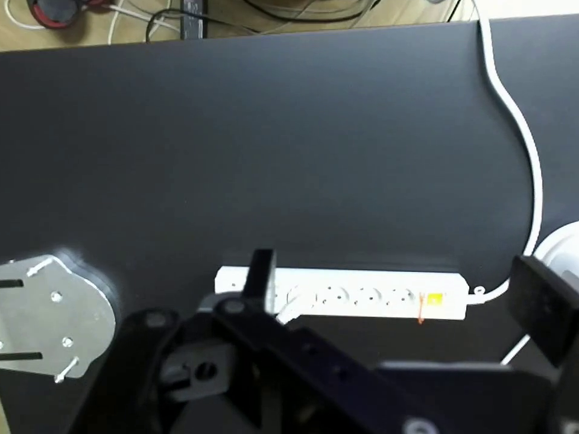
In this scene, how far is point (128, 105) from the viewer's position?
1.806ft

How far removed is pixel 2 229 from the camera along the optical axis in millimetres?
605

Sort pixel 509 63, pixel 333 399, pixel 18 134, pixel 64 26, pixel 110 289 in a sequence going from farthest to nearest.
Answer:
pixel 64 26
pixel 110 289
pixel 18 134
pixel 509 63
pixel 333 399

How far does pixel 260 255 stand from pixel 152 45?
462mm

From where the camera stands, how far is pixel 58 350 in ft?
2.08

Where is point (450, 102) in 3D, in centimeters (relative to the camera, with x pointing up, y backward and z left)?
(13.7, -52.3, -19.4)

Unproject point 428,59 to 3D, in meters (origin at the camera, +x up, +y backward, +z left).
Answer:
(0.185, -0.512, -0.163)

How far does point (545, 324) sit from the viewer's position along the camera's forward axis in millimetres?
133

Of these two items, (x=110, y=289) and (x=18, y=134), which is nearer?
(x=18, y=134)

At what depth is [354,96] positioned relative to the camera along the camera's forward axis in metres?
0.53

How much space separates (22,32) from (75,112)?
3.272 ft

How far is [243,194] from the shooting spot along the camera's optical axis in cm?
57.1

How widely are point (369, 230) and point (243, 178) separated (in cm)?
17.6

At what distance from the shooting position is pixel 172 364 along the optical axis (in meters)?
0.10

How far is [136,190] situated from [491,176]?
1.480 feet

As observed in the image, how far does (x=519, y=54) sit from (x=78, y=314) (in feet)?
2.13

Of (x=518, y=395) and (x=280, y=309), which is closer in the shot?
(x=518, y=395)

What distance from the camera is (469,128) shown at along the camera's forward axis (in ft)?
1.74

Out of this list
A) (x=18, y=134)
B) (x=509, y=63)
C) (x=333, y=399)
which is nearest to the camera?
(x=333, y=399)

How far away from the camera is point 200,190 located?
573mm

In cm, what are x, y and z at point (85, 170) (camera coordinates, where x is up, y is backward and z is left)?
(5.8, -57.6, 25.8)

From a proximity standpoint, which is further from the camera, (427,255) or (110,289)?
(110,289)

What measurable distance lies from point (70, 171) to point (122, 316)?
0.21 metres
